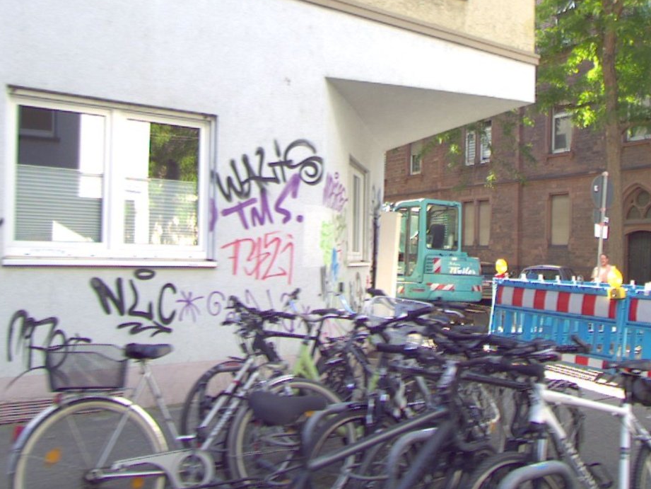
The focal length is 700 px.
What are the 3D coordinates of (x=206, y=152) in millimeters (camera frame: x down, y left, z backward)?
(-834, 1125, -6575)

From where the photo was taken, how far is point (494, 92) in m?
8.98

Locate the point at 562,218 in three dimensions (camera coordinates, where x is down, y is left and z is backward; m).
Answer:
(-1.01, -9.38, -27.70)

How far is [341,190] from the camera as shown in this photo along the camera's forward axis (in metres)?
8.66

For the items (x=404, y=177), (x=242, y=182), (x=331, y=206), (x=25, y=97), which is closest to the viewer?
(x=25, y=97)

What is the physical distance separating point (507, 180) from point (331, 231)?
75.9ft

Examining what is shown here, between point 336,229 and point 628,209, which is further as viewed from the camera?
point 628,209

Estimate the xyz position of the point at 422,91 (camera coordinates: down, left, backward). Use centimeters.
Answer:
(-183, -121, -872)

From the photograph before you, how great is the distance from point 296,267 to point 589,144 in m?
22.1

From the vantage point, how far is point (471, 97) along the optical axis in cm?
921

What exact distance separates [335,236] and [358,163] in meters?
2.38

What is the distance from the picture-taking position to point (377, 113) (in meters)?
9.83

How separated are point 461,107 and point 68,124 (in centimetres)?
562

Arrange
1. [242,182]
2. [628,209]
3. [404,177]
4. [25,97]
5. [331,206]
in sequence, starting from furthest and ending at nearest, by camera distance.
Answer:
[404,177] → [628,209] → [331,206] → [242,182] → [25,97]

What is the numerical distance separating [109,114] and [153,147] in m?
6.08

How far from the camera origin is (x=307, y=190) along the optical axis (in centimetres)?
715

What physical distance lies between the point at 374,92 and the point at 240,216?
281cm

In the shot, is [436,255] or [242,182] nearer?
[242,182]

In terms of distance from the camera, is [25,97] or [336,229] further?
[336,229]

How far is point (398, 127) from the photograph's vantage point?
36.1ft

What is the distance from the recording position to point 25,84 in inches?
221

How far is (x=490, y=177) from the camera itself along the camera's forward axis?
84.0ft

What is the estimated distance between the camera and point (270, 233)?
22.8 ft
